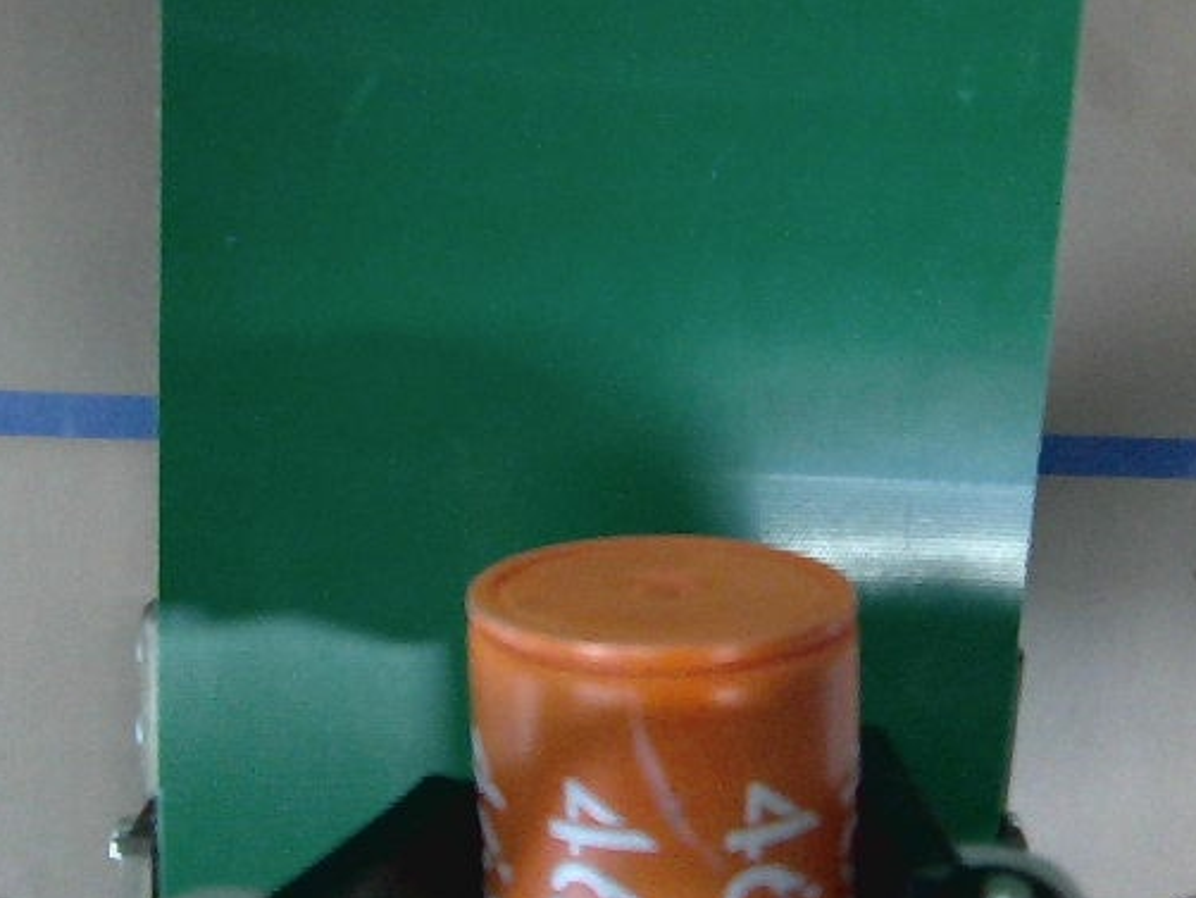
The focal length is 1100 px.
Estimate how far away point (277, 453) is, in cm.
15.8
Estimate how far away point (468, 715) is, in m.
0.17
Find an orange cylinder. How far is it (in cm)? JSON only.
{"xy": [663, 680], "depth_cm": 11.9}
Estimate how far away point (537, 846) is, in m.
0.13
